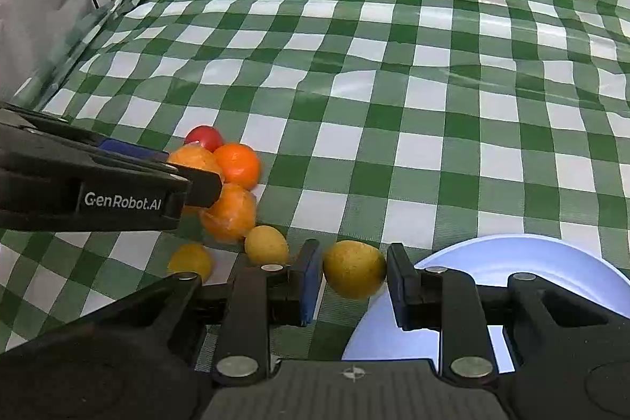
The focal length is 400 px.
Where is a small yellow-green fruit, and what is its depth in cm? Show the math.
Location: (354, 268)
Edge pixels: (354, 241), (354, 299)
Span in the image = 299 - 241 = 58 px
Actual span ≈ 2.1 cm
Depth = focal length × actual span / span in the image = 400 × 2.1 / 58 = 14.5 cm
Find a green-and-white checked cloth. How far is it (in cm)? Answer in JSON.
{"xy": [463, 21], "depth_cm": 37.4}
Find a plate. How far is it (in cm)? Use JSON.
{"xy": [490, 258], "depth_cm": 21.6}
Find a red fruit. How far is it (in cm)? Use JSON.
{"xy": [212, 136], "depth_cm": 27.8}
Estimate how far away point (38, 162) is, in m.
0.07
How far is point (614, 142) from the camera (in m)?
0.28
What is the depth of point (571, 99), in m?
0.31
